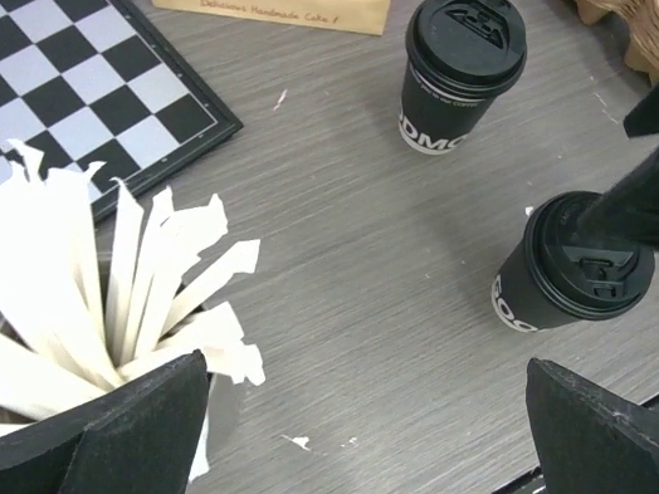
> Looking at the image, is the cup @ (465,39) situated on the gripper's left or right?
right
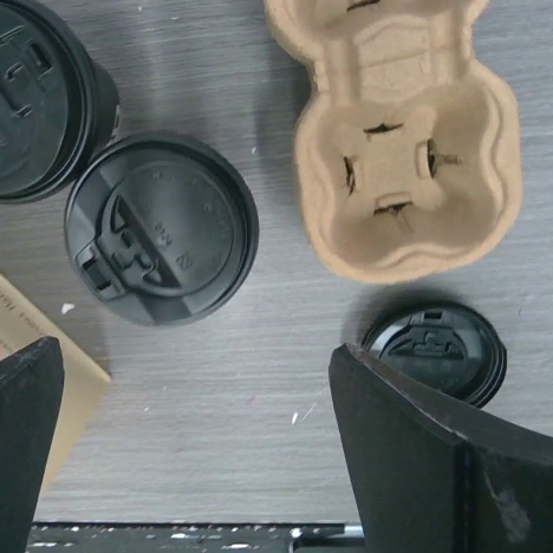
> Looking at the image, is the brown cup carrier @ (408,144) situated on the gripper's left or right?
right
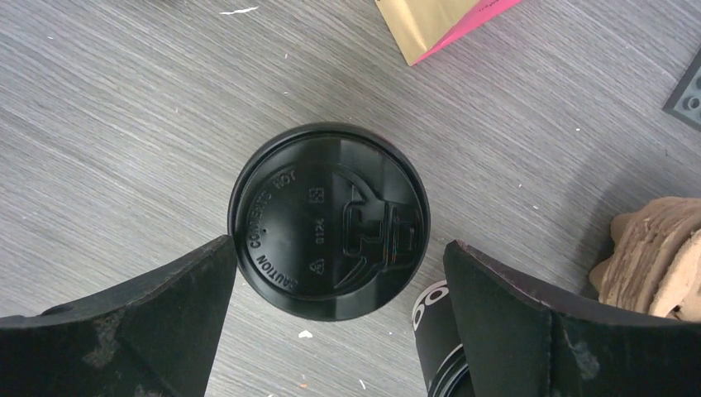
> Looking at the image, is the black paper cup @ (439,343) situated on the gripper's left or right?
right
